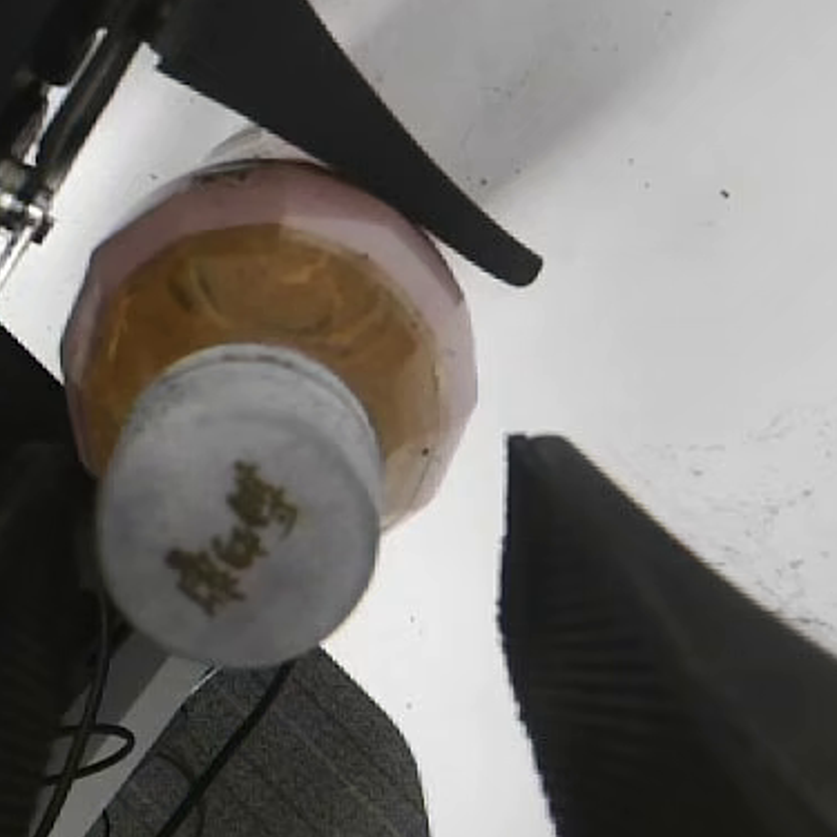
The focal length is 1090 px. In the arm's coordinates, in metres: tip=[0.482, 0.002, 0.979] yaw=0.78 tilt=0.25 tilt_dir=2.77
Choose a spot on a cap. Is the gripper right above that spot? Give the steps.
Cap: at (239, 505)
Where the gripper would land: (292, 525)
Offset right in the picture ≈ -0.004 m
Offset up in the picture ≈ 0.007 m
Picture right, in the arm's axes = (cos(yaw), sin(yaw)) = (cos(0.78), sin(0.78)) = (0.711, 0.703)
Picture up, in the arm's axes = (-sin(yaw), cos(yaw)) = (-0.703, 0.711)
Move = offset right * picture right + offset up * picture up = -0.004 * (0.711, 0.703) + 0.007 * (-0.703, 0.711) = (-0.008, 0.002) m
Goal = tip + move = (0.482, 0.002) + (-0.008, 0.002) = (0.474, 0.004) m
Distance to move = sqrt((-0.008)^2 + 0.002^2) = 0.008 m
Lined up (within 0.02 m)? 0.008 < 0.02, so yes
